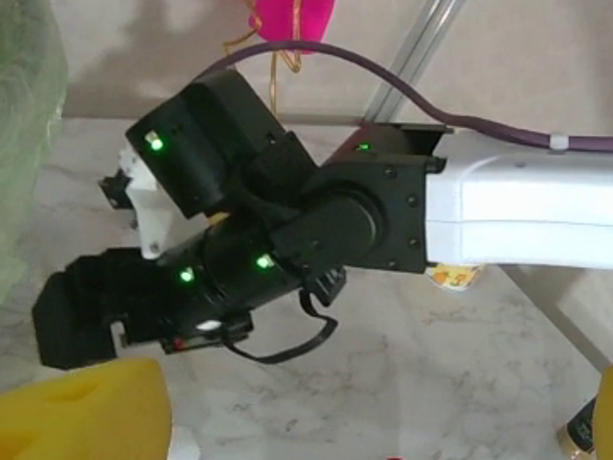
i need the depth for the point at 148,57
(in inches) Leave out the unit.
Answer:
28.8
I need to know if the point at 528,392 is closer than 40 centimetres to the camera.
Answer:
No
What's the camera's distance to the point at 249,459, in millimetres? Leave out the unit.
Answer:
485
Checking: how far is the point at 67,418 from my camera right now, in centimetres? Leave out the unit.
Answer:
7.8
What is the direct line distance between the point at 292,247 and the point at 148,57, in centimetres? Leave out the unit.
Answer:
47.2
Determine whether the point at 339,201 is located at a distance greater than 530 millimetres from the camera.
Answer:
No
